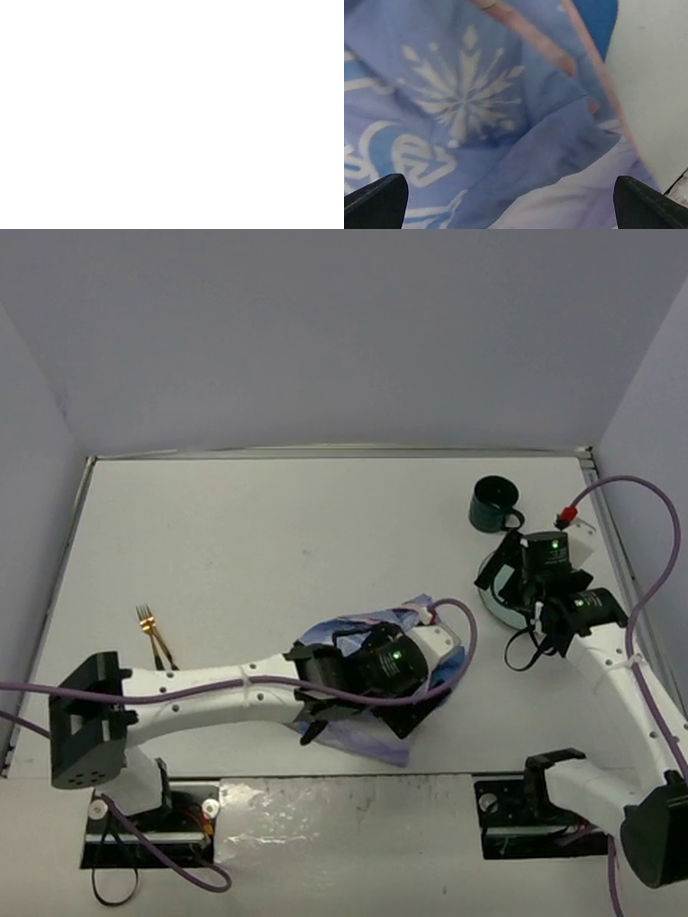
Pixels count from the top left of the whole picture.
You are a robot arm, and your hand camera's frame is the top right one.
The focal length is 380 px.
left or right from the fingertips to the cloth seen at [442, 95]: Left.
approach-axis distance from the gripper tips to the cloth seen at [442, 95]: 5.8 cm.
